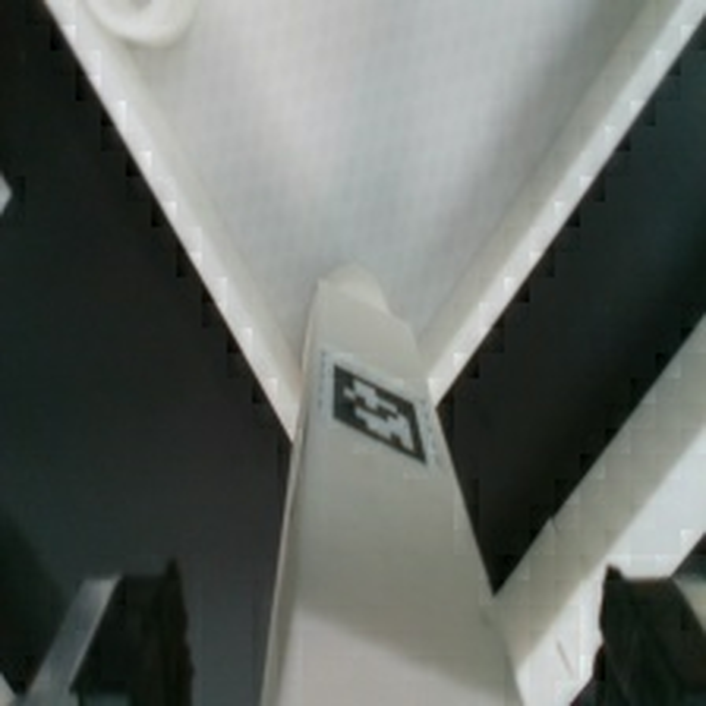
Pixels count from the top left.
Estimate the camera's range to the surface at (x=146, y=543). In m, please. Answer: 0.208
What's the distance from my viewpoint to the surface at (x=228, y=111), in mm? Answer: 185
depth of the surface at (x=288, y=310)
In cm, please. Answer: 19.7
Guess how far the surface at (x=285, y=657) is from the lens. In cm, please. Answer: 6.3
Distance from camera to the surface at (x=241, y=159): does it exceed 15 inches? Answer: no
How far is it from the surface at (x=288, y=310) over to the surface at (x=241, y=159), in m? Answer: 0.037
